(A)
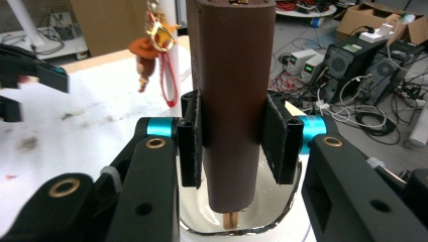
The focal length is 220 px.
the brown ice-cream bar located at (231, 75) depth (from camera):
0.09 m
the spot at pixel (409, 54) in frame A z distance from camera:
1.21 m
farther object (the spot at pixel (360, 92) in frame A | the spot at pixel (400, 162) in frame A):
The spot at pixel (360, 92) in frame A
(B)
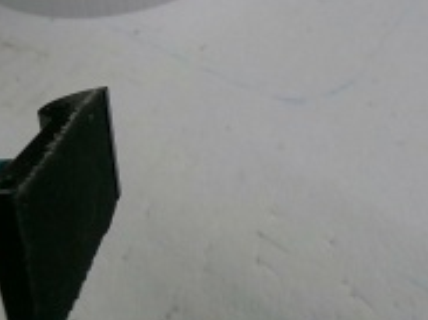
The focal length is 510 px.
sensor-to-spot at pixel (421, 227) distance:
0.18 m
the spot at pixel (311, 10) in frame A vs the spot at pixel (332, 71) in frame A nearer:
The spot at pixel (332, 71) in frame A
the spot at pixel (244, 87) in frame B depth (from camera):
0.23 m
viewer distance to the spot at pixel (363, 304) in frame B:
0.16 m
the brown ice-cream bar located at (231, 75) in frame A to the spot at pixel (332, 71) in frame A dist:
1.44 m
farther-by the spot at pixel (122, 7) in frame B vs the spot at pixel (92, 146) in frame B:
0.18 m
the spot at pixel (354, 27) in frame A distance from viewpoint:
1.96 m
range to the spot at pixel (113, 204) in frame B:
0.11 m
